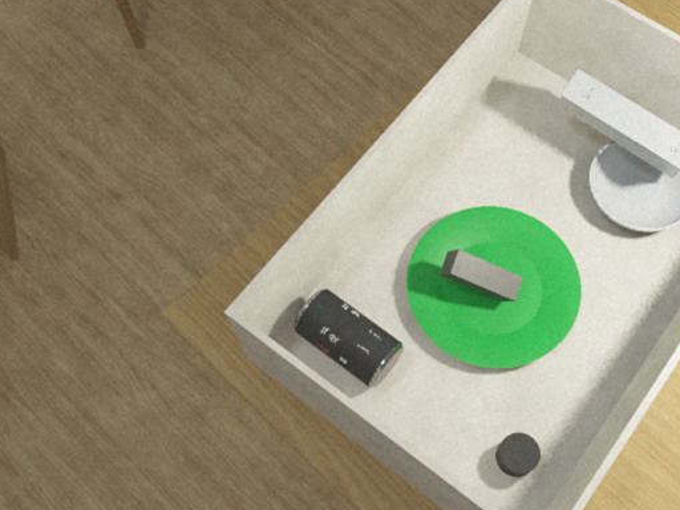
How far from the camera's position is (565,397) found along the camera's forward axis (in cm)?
91.6

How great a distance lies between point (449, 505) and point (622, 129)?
1.628ft

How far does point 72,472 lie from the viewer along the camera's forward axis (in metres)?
1.596

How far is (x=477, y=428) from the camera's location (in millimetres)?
905

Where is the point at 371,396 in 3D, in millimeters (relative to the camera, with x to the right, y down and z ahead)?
(38, 172, 926)

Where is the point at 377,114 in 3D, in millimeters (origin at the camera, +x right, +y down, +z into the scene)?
(95, -347, 1931)

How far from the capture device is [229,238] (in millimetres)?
1805

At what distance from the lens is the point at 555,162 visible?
3.449 ft

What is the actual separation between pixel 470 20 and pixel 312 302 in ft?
4.490

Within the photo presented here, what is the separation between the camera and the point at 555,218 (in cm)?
101.6

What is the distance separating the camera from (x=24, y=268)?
5.876 feet

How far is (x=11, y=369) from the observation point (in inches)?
66.63

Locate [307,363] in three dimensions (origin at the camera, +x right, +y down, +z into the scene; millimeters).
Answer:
(-40, 134, 947)

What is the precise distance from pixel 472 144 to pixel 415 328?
0.928 ft

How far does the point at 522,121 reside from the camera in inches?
42.52
